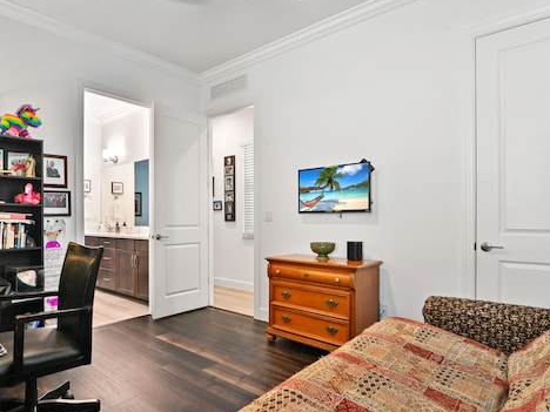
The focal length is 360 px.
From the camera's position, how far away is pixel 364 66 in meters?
3.36

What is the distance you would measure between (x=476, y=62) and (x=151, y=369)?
340 centimetres

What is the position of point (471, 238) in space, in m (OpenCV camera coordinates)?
(1.47, 0.25, 2.81)

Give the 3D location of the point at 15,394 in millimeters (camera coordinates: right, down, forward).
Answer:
(-1722, 1256, 2175)

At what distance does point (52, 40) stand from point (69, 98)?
1.75 ft

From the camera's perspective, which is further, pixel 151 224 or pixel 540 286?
pixel 151 224

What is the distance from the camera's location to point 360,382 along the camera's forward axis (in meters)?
1.36

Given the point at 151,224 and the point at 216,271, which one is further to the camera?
the point at 216,271

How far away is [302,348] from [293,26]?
3079mm

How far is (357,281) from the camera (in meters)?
2.84

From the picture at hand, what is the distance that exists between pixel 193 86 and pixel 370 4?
236cm

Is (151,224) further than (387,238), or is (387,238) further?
(151,224)

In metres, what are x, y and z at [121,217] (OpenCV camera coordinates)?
(-2.55, 0.20, 5.67)

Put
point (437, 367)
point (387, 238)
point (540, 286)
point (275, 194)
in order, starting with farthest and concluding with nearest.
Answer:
point (275, 194) → point (387, 238) → point (540, 286) → point (437, 367)

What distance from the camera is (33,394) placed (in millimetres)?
1730

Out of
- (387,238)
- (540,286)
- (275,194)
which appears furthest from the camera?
(275,194)

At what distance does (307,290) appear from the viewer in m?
3.08

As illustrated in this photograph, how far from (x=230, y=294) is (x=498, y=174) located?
384 centimetres

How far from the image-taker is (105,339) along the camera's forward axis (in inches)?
127

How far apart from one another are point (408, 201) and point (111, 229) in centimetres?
477

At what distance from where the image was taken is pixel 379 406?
47.6 inches

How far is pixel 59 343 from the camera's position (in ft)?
5.99

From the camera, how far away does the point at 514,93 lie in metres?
2.69
